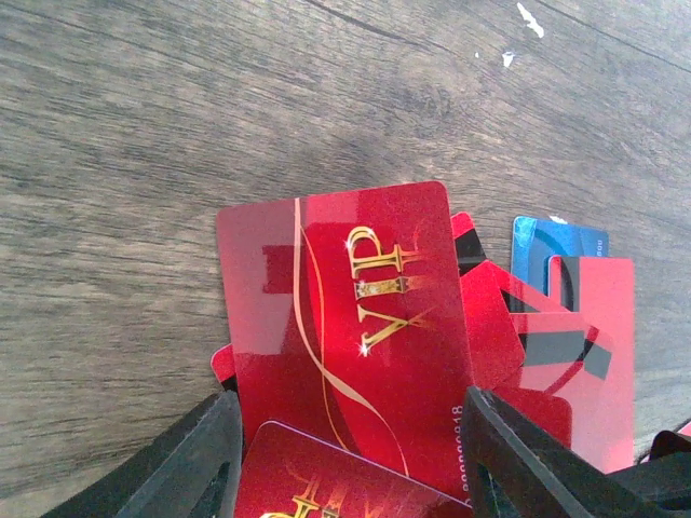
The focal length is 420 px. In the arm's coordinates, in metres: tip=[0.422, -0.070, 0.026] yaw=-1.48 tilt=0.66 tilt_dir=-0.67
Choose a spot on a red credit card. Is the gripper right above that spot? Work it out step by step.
Red credit card: at (351, 355)
Spot straight below the gripper: (350, 415)
Offset right in the picture ≈ 0.001 m
Offset up in the picture ≈ 0.013 m
Picture right, in the arm's axes = (cos(yaw), sin(yaw)) = (cos(-1.48), sin(-1.48)) = (0.091, -0.996)
Picture up, in the arm's axes = (-sin(yaw), cos(yaw)) = (0.996, 0.091)
Move = offset right · picture right + offset up · picture up = 0.001 · (0.091, -0.996) + 0.013 · (0.996, 0.091) = (0.013, 0.000) m
New position = tip + move = (0.422, -0.070) + (0.013, 0.000) = (0.435, -0.070) m
Length of the move = √(0.013² + 0.000²) = 0.013 m
Lined up (within 0.02 m)? 0.013 < 0.02, so yes
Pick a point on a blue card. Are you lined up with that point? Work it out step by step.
Blue card: at (541, 240)
Spot straight below the gripper: (350, 415)
Offset right in the picture ≈ 0.083 m
Offset up in the picture ≈ 0.043 m
Picture right, in the arm's axes = (cos(yaw), sin(yaw)) = (cos(-1.48), sin(-1.48)) = (0.091, -0.996)
Picture up, in the arm's axes = (-sin(yaw), cos(yaw)) = (0.996, 0.091)
Move = offset right · picture right + offset up · picture up = 0.083 · (0.091, -0.996) + 0.043 · (0.996, 0.091) = (0.050, -0.079) m
New position = tip + move = (0.422, -0.070) + (0.050, -0.079) = (0.472, -0.149) m
Length of the move = √(0.050² + (-0.079)²) = 0.093 m
Lined up (within 0.02 m)? 0.093 ≥ 0.02, so no
